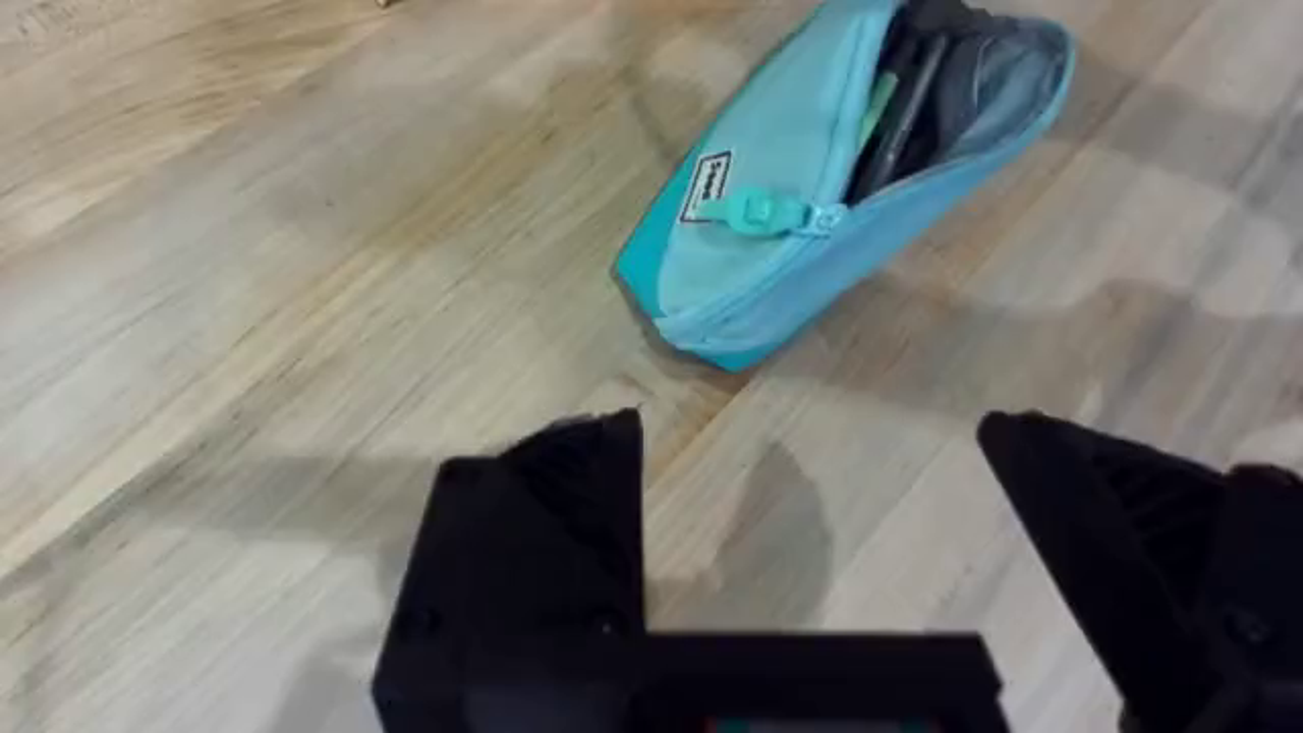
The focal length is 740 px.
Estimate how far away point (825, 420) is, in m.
0.350
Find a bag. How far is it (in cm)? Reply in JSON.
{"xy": [748, 247], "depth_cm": 27.6}
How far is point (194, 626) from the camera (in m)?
0.263
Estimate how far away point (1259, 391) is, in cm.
43.3
